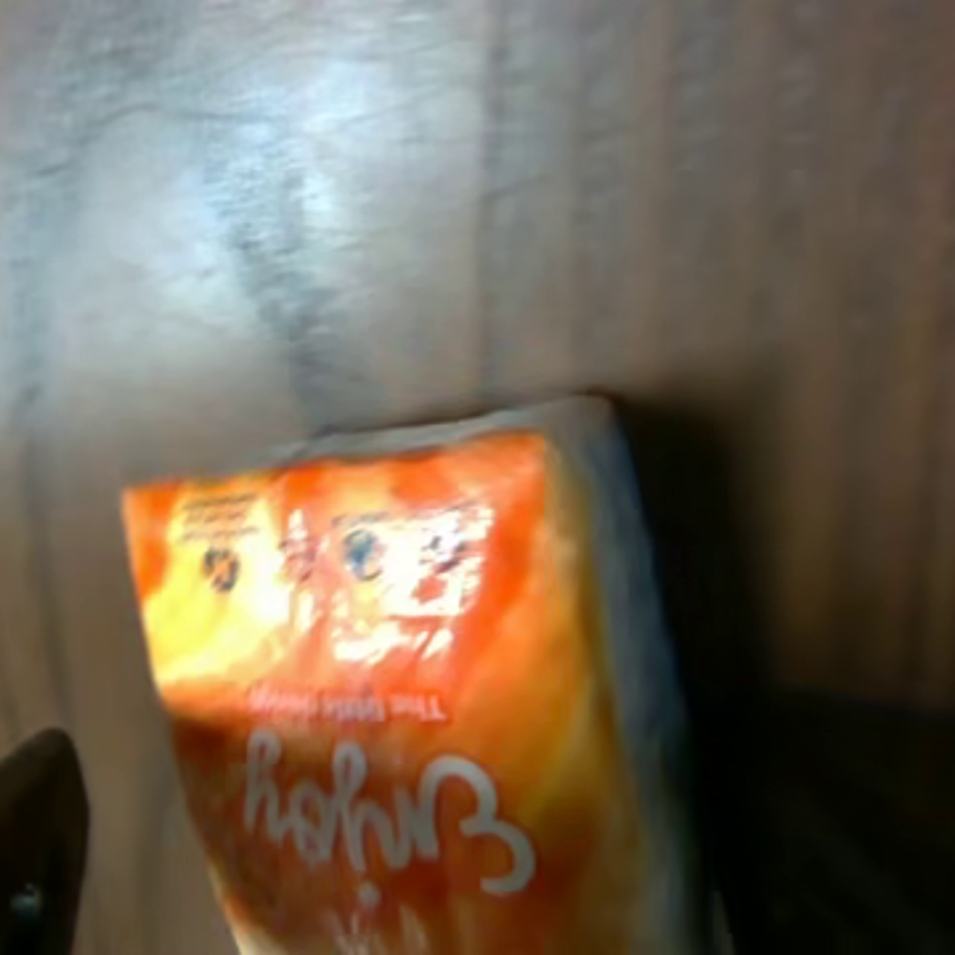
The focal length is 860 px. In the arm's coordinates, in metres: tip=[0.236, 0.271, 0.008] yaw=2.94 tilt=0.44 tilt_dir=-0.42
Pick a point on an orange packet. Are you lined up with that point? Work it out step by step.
Orange packet: pixel (401, 717)
Where the gripper would land: (364, 790)
Gap right in the picture ≈ 0.010 m
Gap up in the picture ≈ 0.020 m
Picture right, in the arm's axes = (cos(yaw), sin(yaw)) = (cos(2.94), sin(2.94)) = (-0.980, 0.200)
Picture up, in the arm's axes = (-sin(yaw), cos(yaw)) = (-0.200, -0.980)
Move = gap right × picture right + gap up × picture up = 0.010 × (-0.980, 0.200) + 0.020 × (-0.200, -0.980) = (-0.014, -0.018) m
Target = tip + move = (0.236, 0.271) + (-0.014, -0.018) = (0.222, 0.253) m
Distance to move = √((-0.014)² + (-0.018)²) = 0.023 m
Lined up (within 0.02 m)? 0.023 ≥ 0.02, so no
